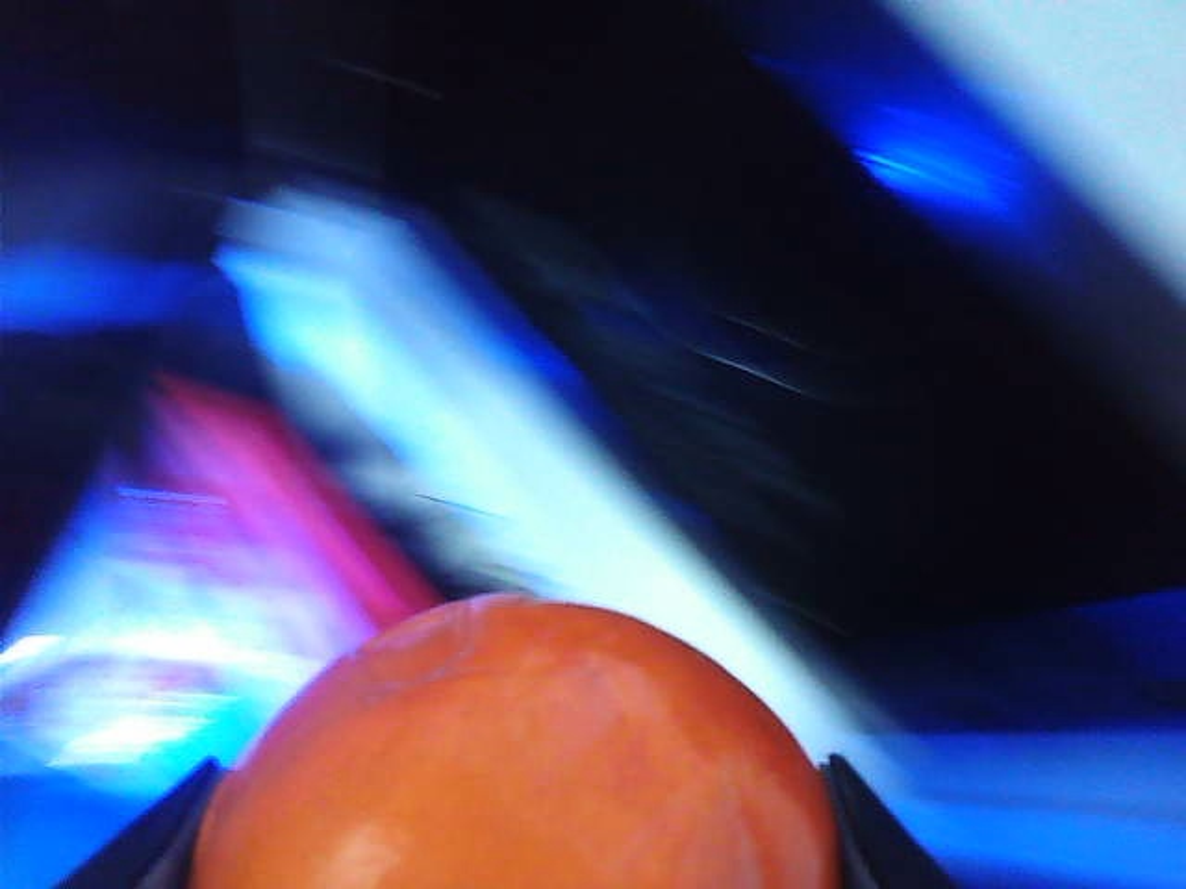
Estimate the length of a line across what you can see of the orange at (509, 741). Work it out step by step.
True size: about 5.6 cm
Edge pixels: (260, 741), (794, 741)
Apparent size = 794 - 260 = 534 px
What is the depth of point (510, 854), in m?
0.073
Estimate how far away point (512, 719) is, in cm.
8.0
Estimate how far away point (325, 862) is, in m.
0.072
